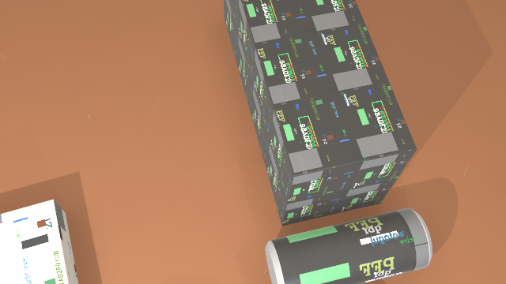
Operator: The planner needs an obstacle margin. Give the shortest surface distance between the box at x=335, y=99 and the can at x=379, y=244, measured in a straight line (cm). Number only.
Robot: 1.8
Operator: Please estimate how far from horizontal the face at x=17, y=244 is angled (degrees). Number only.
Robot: 0
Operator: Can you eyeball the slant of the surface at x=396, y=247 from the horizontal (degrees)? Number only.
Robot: 20
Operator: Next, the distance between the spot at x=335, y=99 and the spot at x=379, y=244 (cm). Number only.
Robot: 12.5
